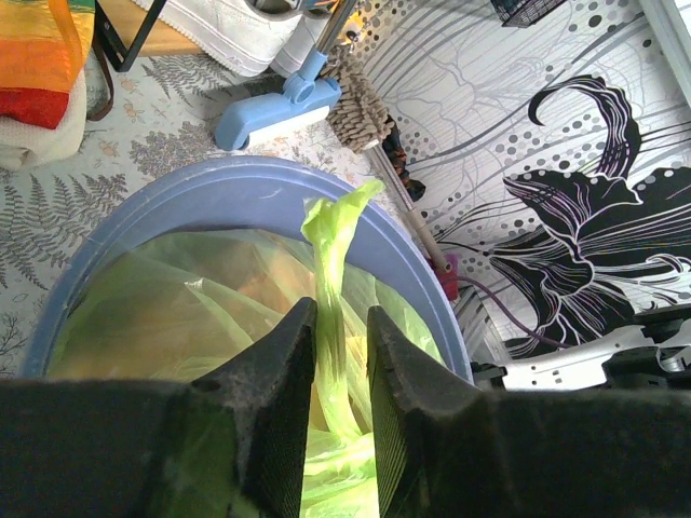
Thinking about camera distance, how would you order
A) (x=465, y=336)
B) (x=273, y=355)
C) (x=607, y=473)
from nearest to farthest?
(x=607, y=473) < (x=273, y=355) < (x=465, y=336)

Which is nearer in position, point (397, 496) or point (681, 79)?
point (397, 496)

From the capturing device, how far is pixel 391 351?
0.321 feet

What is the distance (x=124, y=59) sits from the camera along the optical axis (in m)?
0.47

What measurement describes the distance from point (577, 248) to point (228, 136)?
0.62 metres

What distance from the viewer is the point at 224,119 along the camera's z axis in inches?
20.52

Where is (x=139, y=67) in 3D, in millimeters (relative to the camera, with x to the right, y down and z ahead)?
(-252, -243, 507)

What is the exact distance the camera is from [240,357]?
9.3cm

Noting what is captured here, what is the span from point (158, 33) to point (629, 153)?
0.70 m

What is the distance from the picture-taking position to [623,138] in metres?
0.65

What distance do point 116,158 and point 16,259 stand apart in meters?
0.15

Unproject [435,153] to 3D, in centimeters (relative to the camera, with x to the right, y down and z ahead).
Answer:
(18.1, -22.5, 83.7)

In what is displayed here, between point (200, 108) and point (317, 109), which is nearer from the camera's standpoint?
point (200, 108)

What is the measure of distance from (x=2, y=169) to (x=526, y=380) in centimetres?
63.9

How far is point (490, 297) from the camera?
0.90 metres

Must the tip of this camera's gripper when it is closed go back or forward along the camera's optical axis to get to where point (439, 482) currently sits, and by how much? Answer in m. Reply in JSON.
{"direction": "back", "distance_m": 0.102}

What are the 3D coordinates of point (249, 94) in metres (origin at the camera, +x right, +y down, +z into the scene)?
(-0.143, -0.257, 0.625)

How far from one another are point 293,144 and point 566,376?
515 mm

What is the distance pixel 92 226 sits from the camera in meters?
0.41

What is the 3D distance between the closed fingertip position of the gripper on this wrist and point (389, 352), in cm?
5.4

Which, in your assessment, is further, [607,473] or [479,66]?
[479,66]

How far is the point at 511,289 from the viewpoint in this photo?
85.8 centimetres

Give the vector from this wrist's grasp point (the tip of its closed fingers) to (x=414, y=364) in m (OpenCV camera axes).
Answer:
(0.017, 0.006, -0.059)

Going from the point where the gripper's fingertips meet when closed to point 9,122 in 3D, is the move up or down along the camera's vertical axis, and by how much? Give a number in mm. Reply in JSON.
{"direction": "up", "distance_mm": 136}

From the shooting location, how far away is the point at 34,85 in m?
0.36

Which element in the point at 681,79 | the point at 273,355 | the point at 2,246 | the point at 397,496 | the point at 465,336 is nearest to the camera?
the point at 397,496

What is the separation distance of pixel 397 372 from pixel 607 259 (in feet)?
2.58
